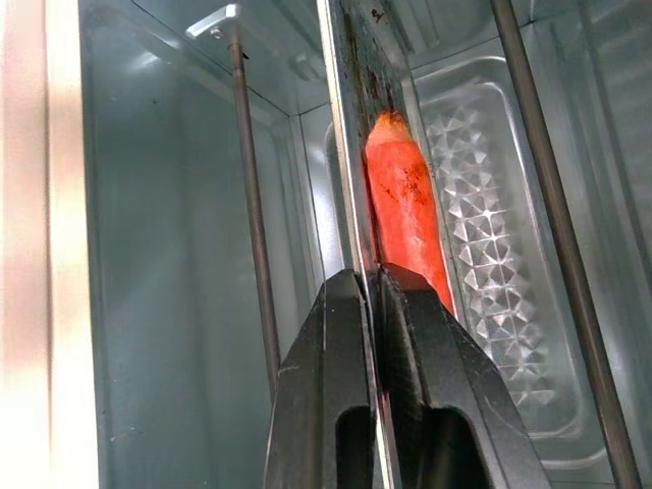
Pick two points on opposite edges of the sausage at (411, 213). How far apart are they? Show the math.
Actual size ≈ 1.5 cm
Opposite edges: (376, 220), (435, 209)
Size in pixels = √((435 - 376)² + (220 - 209)²) = 60 px
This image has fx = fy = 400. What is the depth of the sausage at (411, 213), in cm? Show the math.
Depth = focal length × actual size / size in pixels = 400 × 1.5 / 60 = 10.0 cm
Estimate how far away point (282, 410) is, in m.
0.061
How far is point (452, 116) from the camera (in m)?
0.301
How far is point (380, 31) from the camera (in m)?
0.167
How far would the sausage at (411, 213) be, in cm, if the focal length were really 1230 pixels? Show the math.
Depth = focal length × actual size / size in pixels = 1230 × 1.5 / 60 = 30.8 cm
